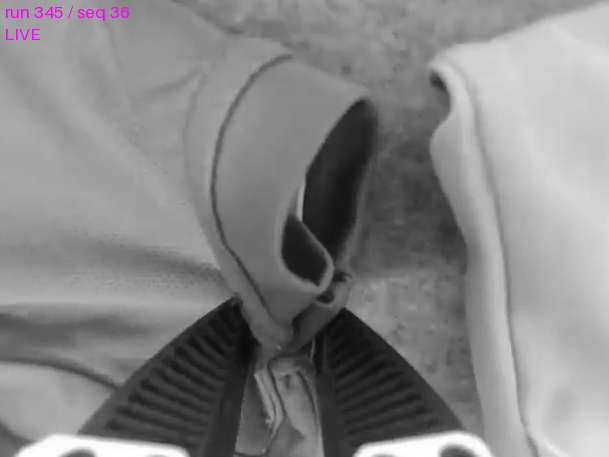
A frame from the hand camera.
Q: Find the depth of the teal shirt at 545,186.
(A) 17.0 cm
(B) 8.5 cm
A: B
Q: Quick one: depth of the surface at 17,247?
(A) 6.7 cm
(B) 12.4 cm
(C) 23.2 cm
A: B
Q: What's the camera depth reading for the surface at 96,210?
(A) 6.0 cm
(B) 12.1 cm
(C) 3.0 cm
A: B
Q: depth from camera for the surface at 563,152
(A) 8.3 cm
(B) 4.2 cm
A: A
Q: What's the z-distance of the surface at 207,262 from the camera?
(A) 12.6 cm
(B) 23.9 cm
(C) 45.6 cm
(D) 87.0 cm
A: A
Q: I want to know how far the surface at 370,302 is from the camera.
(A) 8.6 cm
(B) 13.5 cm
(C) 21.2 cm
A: B
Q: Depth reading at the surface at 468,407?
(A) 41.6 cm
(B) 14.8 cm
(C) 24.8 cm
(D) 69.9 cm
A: B
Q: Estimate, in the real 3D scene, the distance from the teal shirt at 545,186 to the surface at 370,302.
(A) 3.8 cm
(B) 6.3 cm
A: B
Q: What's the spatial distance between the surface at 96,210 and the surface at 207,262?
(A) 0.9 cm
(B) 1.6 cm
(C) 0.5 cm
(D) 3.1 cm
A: D
